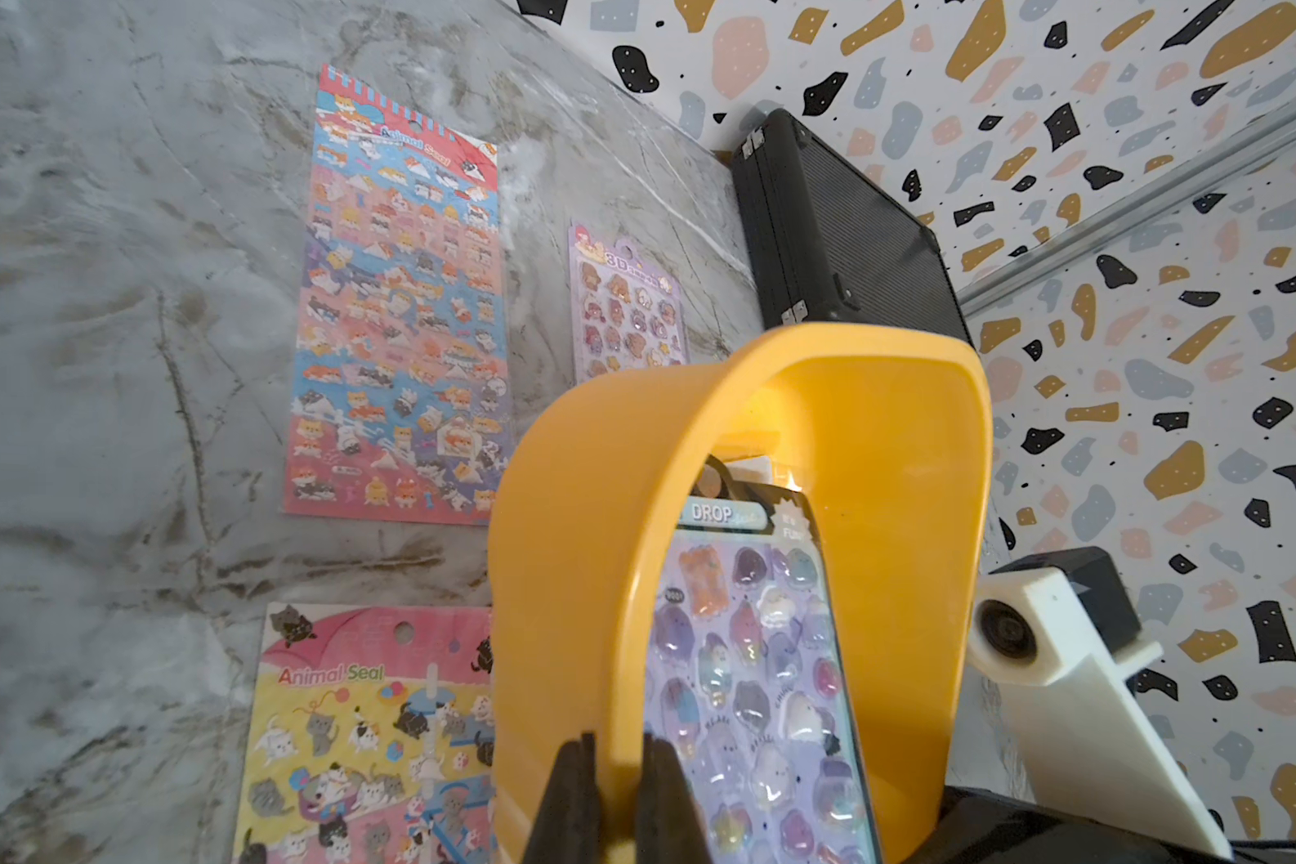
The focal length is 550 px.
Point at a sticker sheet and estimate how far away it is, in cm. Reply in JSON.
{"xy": [402, 432], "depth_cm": 23.6}
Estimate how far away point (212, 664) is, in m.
0.17
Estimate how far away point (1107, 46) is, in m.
0.48
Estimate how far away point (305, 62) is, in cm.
26.5
